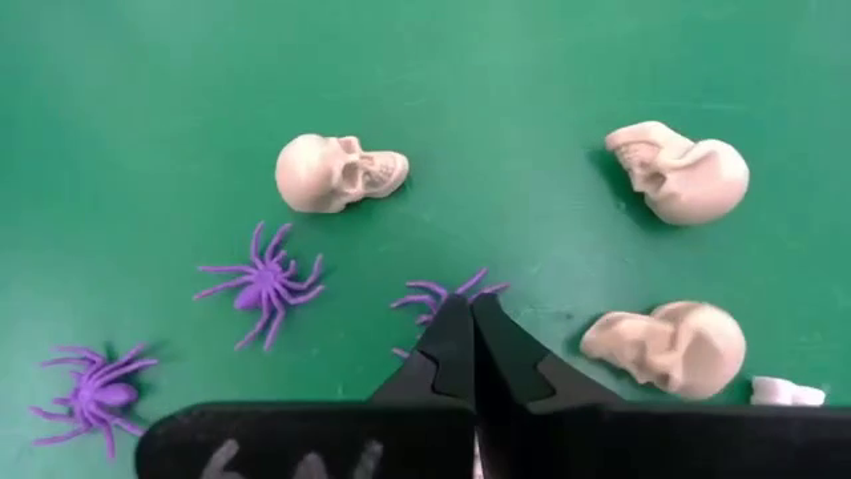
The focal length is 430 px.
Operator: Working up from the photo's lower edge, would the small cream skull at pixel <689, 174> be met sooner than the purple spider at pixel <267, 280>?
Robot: no
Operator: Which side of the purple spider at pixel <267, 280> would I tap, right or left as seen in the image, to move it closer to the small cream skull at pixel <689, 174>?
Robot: left
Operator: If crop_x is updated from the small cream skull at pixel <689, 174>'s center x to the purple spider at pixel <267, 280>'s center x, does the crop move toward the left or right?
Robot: left
